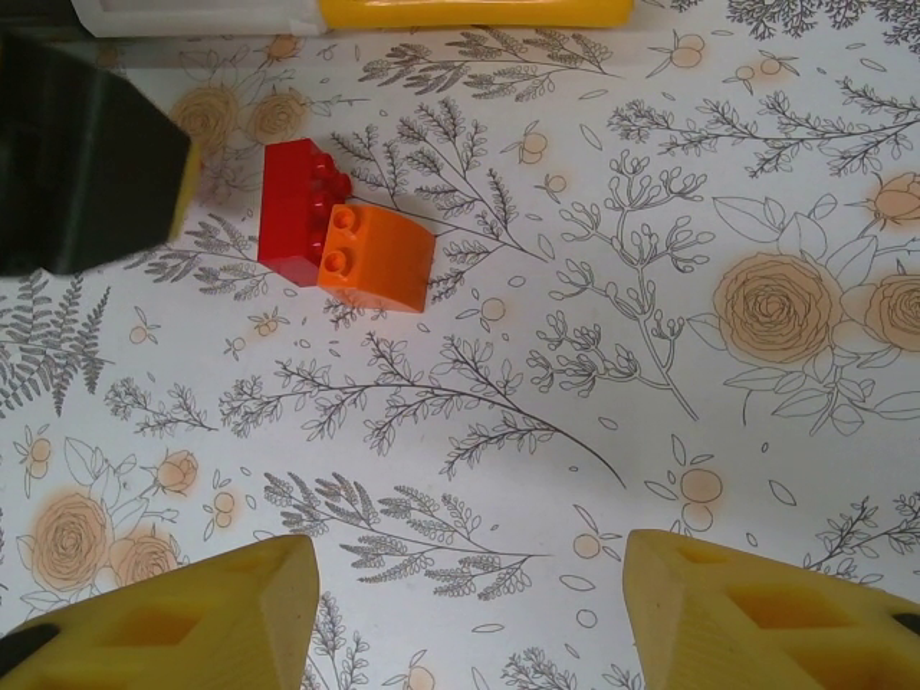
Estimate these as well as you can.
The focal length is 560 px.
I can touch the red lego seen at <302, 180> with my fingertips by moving 6.0 centimeters left, 3.9 centimeters up and 14.4 centimeters forward.
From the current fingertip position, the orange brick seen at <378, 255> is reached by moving 3.1 centimeters left, 1.6 centimeters up and 12.5 centimeters forward.
